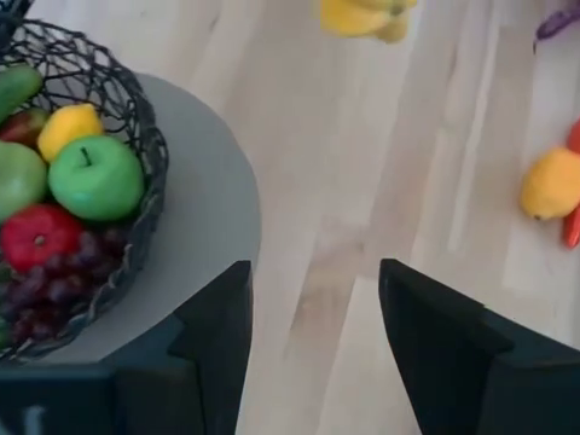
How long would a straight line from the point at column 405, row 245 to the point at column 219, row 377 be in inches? around 13.8 inches
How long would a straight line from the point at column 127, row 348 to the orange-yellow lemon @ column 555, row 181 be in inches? around 16.6 inches
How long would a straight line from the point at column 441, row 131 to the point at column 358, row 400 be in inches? around 11.5 inches
